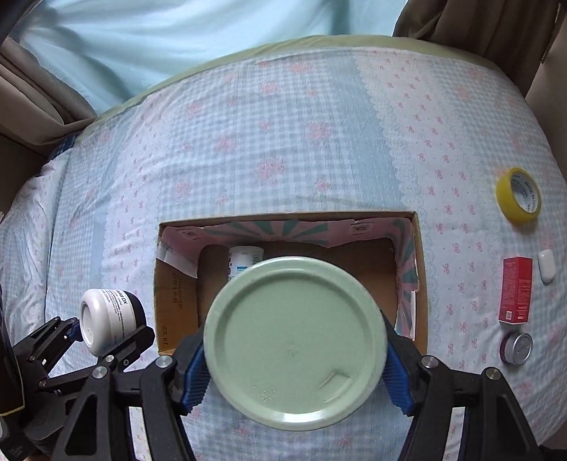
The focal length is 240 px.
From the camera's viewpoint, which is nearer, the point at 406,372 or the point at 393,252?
the point at 406,372

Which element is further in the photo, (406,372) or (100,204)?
(100,204)

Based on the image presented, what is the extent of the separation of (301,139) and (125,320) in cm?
35.4

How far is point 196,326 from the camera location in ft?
1.051

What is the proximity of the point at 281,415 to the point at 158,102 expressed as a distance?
0.684m

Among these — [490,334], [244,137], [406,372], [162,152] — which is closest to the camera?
[406,372]

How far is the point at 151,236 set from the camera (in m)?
0.397

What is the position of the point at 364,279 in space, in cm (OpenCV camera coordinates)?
(10.8, 6.4, 30.3)

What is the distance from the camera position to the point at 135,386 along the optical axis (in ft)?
0.193

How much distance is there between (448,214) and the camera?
0.980 ft

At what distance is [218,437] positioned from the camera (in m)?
0.271

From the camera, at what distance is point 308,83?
41.4 cm

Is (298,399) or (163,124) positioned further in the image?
(163,124)

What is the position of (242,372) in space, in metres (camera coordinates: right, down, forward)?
(-0.016, 0.051, 0.075)

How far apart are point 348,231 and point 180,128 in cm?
41.8

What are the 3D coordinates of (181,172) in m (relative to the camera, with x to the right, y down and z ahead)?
(-0.194, -0.114, 0.418)

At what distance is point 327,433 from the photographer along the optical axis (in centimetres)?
24.8

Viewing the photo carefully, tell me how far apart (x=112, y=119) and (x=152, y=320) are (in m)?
0.631

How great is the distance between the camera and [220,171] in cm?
39.6

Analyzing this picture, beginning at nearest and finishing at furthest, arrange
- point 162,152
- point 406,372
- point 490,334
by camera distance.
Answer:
point 406,372, point 490,334, point 162,152

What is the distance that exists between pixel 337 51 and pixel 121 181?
57.5cm

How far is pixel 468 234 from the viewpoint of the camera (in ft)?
0.933

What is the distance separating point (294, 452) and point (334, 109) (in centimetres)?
57.6
